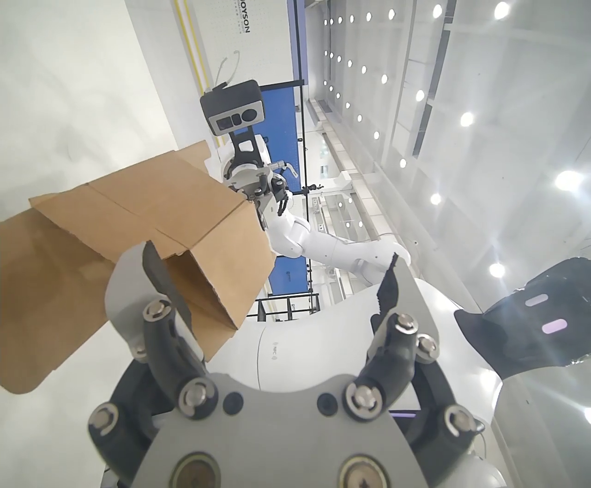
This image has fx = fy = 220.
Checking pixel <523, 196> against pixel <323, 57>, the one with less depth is pixel <523, 196>.
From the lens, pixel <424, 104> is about four hundred twenty-eight centimetres away.
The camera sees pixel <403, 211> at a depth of five hundred twenty-eight centimetres.
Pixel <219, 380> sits six centimetres from the camera.
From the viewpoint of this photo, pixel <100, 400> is twenty-nine centimetres away.
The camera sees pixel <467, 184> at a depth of three hundred seventy-eight centimetres.
